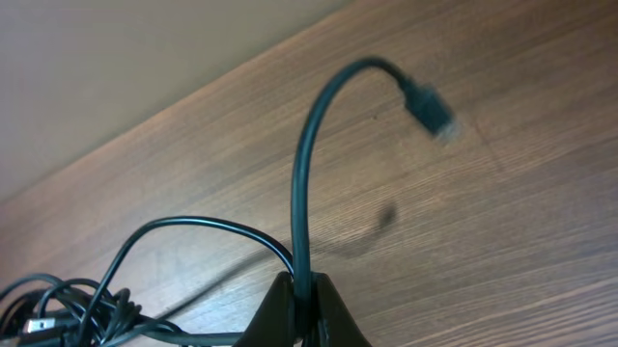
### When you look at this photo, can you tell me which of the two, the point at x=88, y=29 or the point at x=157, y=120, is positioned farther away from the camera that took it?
The point at x=157, y=120.

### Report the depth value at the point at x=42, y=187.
0.668 meters.

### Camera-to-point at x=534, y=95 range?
0.365 meters.

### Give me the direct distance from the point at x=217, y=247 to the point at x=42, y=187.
0.502 meters.

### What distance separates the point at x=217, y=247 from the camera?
0.445 meters.

